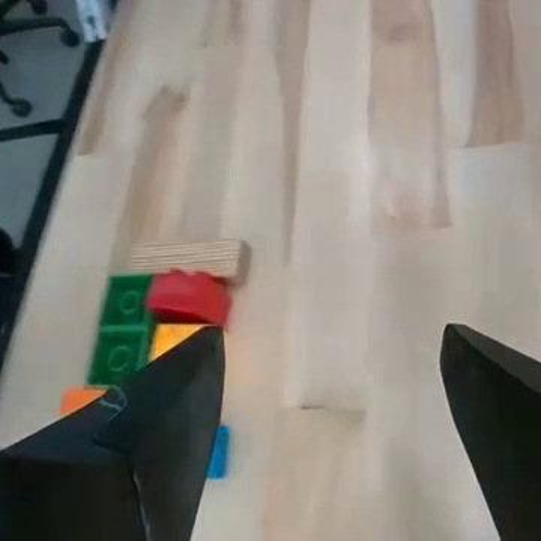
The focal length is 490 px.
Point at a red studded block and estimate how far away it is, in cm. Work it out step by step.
Pixel: (188, 299)
Opposite edges: (148, 295), (230, 299)
Size in pixels = sqrt((230 - 148)**2 + (299 - 295)**2) = 82 px
Actual size ~ 4.3 cm
Distance = focal length * actual size / size in pixels = 490 * 4.3 / 82 = 25.7 cm
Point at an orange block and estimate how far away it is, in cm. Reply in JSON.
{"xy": [75, 392], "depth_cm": 25.4}
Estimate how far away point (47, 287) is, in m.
0.323
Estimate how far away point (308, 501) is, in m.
0.219
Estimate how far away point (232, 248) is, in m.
0.277
